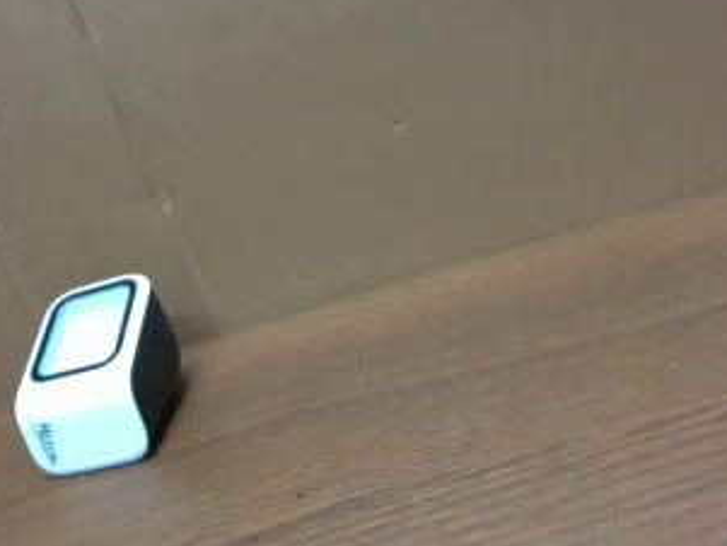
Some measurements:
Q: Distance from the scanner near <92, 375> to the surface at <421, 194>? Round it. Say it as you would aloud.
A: twenty-eight centimetres
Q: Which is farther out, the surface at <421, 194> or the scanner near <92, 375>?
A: the surface at <421, 194>
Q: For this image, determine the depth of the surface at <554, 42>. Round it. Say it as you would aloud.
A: fifty-seven centimetres
